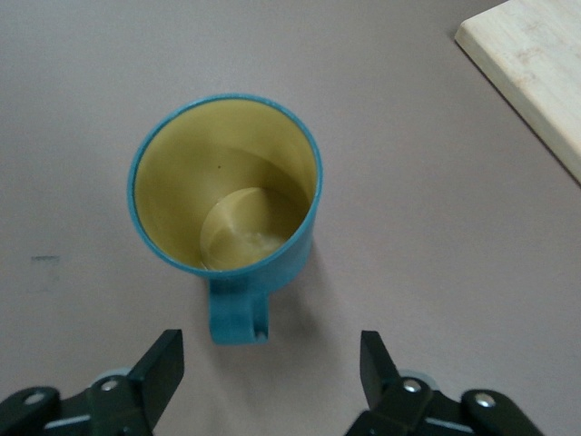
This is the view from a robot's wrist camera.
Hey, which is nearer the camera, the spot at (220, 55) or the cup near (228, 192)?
the cup near (228, 192)
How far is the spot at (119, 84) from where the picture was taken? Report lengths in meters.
0.281 m
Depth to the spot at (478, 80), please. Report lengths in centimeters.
27.3 cm
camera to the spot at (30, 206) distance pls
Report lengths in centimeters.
24.9 cm
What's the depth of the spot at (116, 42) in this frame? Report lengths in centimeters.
29.6 cm
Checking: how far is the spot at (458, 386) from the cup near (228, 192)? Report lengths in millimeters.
186 mm
